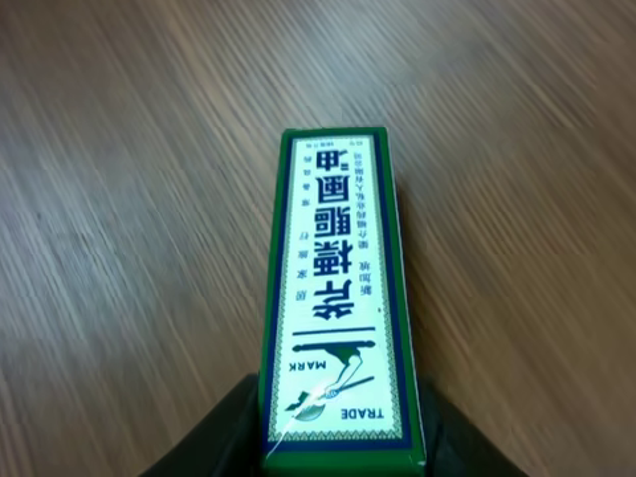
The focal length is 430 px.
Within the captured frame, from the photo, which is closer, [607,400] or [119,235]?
[607,400]

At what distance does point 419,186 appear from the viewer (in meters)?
0.143

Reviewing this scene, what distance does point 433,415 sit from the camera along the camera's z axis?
7.3 cm

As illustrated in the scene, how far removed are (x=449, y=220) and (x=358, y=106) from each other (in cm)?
5.2

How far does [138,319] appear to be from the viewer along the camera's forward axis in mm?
162

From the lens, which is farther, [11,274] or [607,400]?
[11,274]

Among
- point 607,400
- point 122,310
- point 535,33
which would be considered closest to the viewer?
point 607,400

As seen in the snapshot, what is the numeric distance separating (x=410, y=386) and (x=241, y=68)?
0.136 metres

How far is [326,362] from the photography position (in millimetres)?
83

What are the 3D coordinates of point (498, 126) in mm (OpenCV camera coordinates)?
(60, -37, 140)

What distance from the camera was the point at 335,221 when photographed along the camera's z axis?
105 mm

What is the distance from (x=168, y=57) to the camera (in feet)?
0.576

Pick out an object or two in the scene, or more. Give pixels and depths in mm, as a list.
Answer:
- white printed label (335, 292): 93 mm

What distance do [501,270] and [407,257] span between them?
3.0 cm

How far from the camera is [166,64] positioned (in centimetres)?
17.6

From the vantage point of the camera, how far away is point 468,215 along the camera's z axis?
13.8 cm

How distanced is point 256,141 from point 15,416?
0.140 m

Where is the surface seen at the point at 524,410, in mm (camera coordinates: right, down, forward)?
(62, 52, 126)
